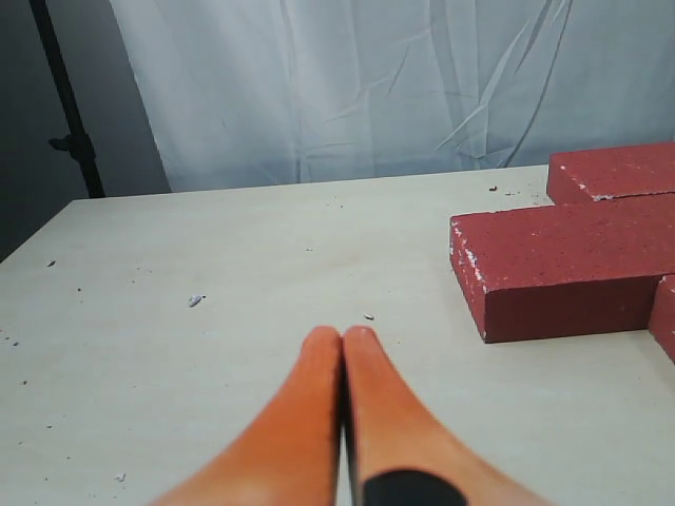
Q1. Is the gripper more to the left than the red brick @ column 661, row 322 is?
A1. yes

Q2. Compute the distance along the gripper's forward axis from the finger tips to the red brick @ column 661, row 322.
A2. about 225 mm

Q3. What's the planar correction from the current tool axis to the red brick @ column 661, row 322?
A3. right 230 mm; down 121 mm

